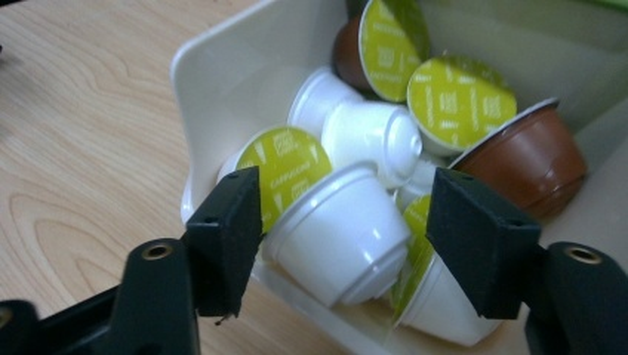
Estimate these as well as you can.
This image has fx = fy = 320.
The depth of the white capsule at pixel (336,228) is 0.095 meters.
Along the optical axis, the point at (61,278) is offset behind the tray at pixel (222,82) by 0.043 meters.
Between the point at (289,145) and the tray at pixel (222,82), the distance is 0.035 meters.
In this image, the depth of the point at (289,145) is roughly 0.129 meters.
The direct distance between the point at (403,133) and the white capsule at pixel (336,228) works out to 0.065 meters.
